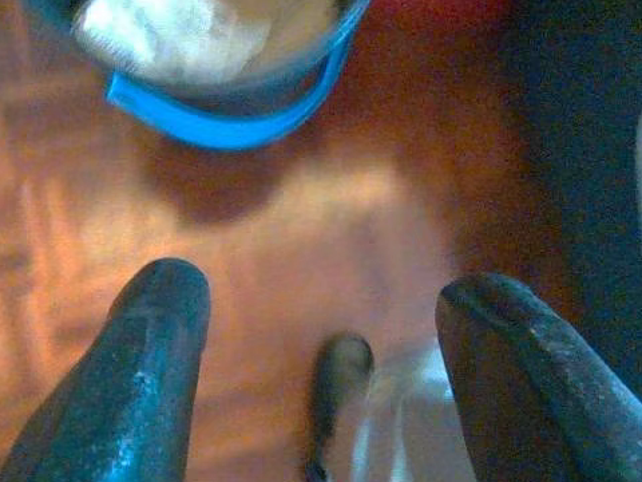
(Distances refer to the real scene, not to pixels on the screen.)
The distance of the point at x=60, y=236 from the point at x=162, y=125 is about 28 centimetres.
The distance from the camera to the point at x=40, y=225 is 61 centimetres.
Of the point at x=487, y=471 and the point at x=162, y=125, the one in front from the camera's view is the point at x=487, y=471.
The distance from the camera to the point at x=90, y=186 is 63 centimetres.
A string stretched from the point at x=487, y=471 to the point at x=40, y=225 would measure 64 centimetres.
